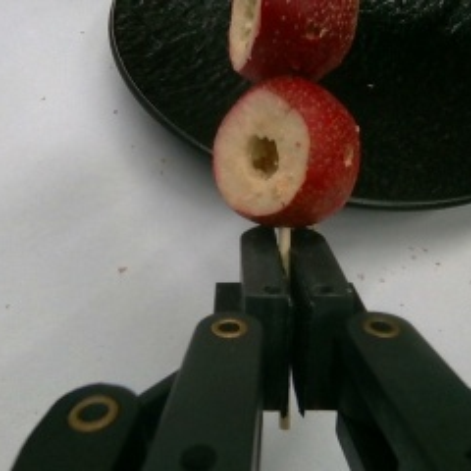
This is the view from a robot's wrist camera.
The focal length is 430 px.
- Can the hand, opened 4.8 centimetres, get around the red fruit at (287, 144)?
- Yes
